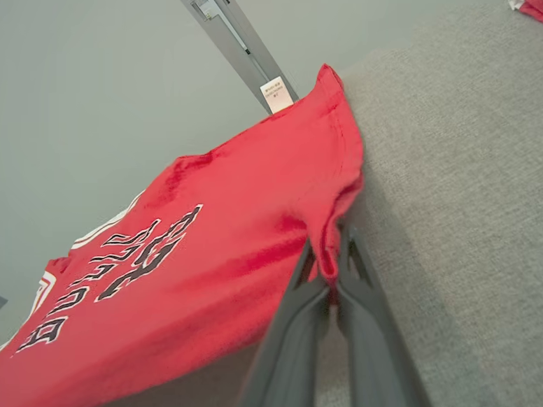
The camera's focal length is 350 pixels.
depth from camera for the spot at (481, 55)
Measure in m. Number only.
0.228
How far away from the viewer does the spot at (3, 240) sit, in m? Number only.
0.857
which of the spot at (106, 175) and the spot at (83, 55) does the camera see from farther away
spot at (106, 175)
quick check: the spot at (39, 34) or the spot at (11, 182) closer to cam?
spot at (39, 34)
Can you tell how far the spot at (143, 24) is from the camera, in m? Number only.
0.546
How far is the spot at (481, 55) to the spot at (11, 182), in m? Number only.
0.847
